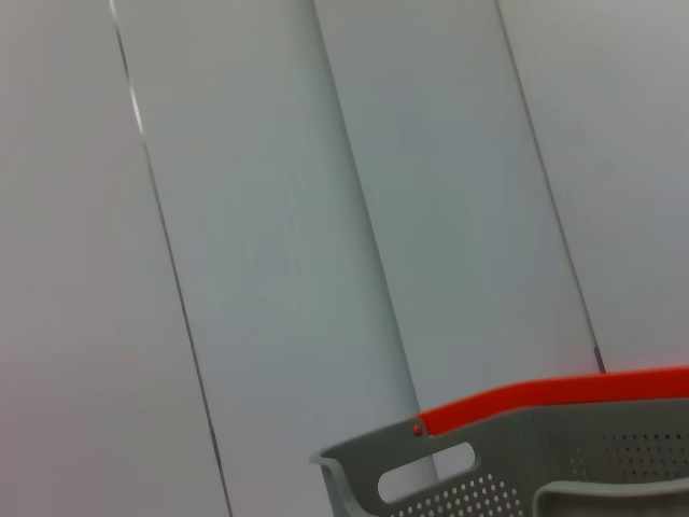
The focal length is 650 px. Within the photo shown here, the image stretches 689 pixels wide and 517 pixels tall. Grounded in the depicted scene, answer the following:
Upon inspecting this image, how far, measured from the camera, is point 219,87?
3.029 feet

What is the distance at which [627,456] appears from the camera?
0.566 metres

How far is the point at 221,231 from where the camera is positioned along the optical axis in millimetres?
907

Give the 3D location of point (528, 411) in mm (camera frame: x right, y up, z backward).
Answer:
(172, -147, -638)

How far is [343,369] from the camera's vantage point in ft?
3.086

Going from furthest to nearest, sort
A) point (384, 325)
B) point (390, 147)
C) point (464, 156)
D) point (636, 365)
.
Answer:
point (384, 325) → point (390, 147) → point (464, 156) → point (636, 365)

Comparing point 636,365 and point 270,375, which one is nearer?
point 636,365

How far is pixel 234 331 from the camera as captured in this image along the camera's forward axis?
0.899 m

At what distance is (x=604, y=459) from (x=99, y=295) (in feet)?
2.034

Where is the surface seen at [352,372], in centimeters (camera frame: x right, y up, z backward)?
(0.1, -16.2, -94.4)

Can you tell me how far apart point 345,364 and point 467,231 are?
0.314m

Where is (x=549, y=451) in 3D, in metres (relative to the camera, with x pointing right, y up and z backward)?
(0.188, -0.182, -0.625)

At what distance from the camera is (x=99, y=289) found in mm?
844

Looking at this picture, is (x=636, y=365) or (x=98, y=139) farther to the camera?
(x=98, y=139)

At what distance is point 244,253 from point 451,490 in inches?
17.69

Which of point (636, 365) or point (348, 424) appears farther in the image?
point (348, 424)

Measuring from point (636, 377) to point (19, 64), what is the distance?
0.804 meters

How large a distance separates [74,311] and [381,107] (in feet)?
1.527

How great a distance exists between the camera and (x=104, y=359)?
83.6cm

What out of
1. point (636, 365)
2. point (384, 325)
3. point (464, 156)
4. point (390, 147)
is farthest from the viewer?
point (384, 325)

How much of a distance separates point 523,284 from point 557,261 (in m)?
0.054

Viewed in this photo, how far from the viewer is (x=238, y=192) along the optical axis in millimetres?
918

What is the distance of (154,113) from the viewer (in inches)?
35.21
